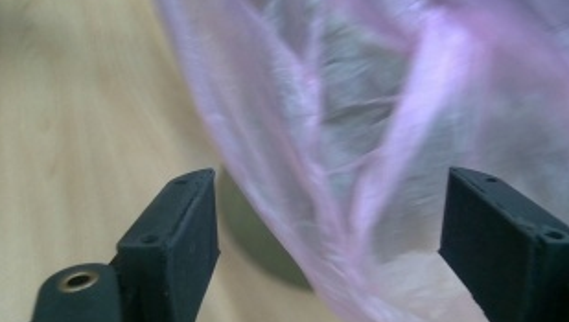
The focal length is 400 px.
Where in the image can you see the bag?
(422, 103)

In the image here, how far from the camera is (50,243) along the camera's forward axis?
26.2 cm

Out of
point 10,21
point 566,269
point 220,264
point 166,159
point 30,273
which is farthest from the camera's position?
point 10,21

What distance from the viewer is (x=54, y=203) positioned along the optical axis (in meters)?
0.283

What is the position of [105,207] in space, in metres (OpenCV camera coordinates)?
(-0.129, 0.033, 0.293)

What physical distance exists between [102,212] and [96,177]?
0.033 m

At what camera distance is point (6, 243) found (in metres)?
0.253

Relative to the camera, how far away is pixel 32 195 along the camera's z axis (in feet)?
0.922

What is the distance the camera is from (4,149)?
0.300m

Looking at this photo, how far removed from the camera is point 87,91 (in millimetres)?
371

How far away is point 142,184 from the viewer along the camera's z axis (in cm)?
31.8

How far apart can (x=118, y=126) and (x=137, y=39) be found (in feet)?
0.487

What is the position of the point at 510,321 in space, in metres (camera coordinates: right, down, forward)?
(0.043, 0.030, 0.073)

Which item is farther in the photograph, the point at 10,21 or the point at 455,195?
the point at 10,21

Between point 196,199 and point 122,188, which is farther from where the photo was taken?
point 122,188

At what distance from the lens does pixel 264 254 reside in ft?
0.978

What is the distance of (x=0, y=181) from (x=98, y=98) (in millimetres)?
117

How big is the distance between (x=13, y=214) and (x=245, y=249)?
0.157 m
